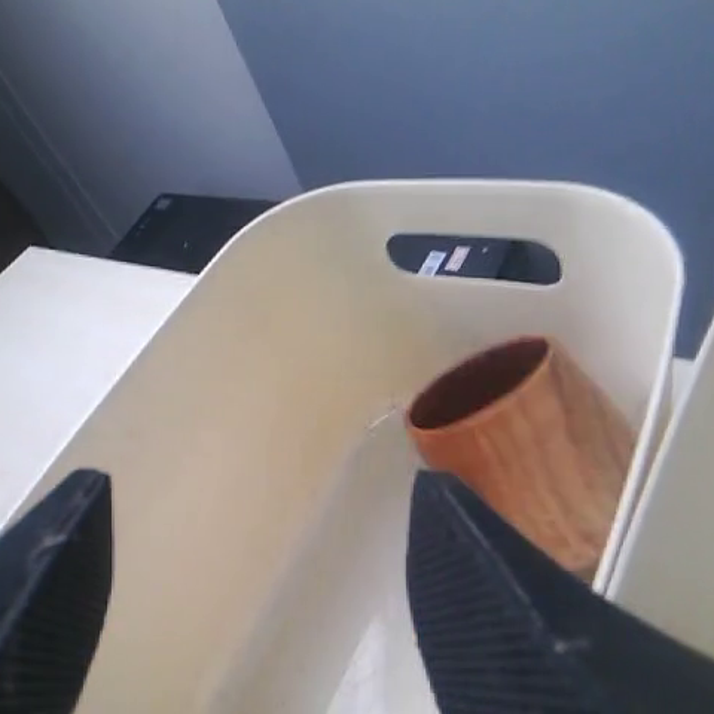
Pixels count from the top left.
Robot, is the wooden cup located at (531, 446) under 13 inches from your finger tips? Yes
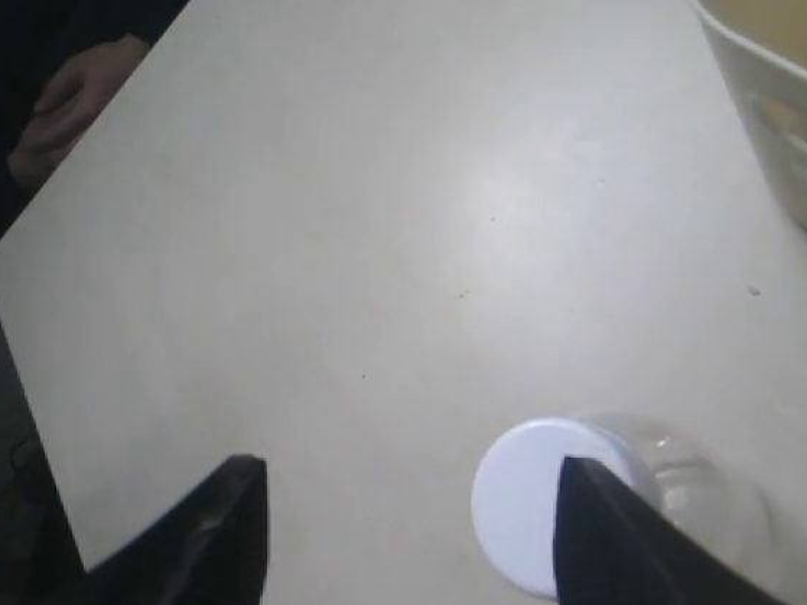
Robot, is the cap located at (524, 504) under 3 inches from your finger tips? Yes
